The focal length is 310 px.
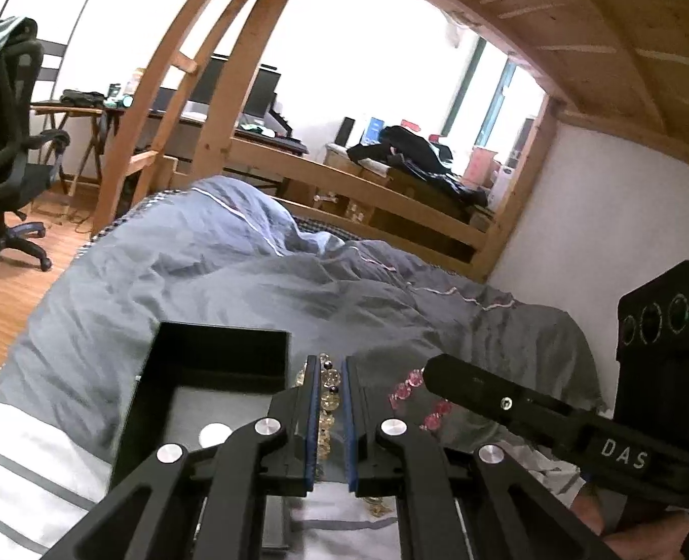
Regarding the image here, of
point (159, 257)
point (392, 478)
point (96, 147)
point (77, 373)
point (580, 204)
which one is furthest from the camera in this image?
point (96, 147)

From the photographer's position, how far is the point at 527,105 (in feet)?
4.28

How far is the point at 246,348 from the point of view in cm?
25.9

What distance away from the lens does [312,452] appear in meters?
0.07

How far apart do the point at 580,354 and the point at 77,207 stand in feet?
8.41

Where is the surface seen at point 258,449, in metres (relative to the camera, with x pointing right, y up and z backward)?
(-0.021, -0.042, -0.067)

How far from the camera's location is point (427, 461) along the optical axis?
0.06m

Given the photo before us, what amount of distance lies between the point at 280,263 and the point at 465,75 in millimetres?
2150

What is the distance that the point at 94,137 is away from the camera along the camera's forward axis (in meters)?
1.26

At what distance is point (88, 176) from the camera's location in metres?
1.55

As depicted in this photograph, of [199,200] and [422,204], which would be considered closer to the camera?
[199,200]

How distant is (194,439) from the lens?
0.717 ft

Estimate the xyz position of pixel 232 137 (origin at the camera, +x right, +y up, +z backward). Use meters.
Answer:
(-0.321, 0.420, -0.808)

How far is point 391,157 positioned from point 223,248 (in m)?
0.78

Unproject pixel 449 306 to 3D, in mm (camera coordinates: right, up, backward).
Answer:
(244, -59, -696)

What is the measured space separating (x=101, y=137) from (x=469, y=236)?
6.128 ft

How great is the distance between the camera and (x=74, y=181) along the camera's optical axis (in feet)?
4.21

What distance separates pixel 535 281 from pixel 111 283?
1213mm

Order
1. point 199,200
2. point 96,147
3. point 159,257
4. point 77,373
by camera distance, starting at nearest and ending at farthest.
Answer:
point 77,373
point 159,257
point 199,200
point 96,147

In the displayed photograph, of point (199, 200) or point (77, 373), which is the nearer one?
point (77, 373)

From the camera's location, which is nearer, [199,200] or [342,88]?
[199,200]

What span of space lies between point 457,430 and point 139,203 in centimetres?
87.4

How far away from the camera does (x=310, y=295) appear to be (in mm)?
422
